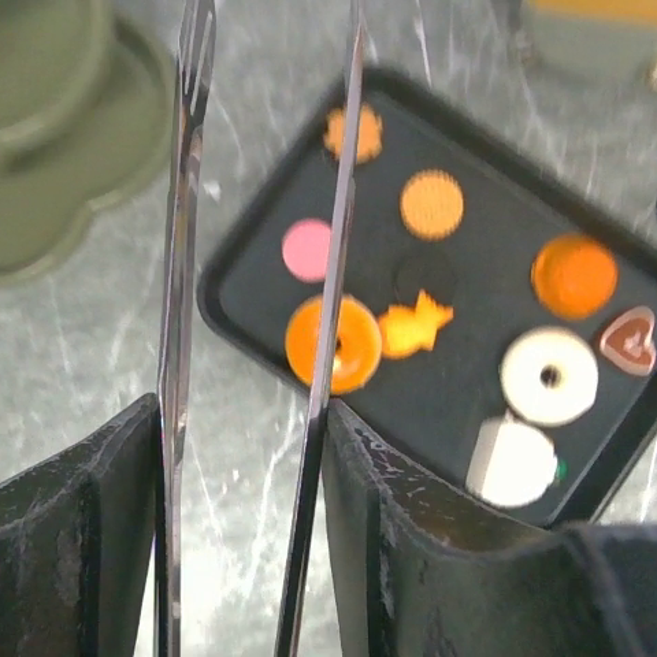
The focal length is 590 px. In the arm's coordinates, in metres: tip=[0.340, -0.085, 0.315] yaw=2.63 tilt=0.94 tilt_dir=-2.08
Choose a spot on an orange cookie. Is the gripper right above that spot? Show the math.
Orange cookie: pixel (433, 195)
Spot straight below the gripper: (265, 375)
Error right in the image ~ 0.127 m
Error up in the image ~ 0.138 m
Image right, in the arm's axes = (cos(yaw), sin(yaw)) = (cos(2.63), sin(2.63)) = (-0.872, 0.490)
Image up, in the arm's axes = (-sin(yaw), cos(yaw)) = (-0.490, -0.872)
Move = error right * image right + error up * image up = 0.127 * (-0.872, 0.490) + 0.138 * (-0.490, -0.872) = (-0.178, -0.058) m
New position = tip + move = (0.340, -0.085) + (-0.178, -0.058) = (0.162, -0.143) m
Distance to move = sqrt((-0.178)**2 + (-0.058)**2) = 0.187 m
Lined up (within 0.02 m)? 0.187 >= 0.02, so no
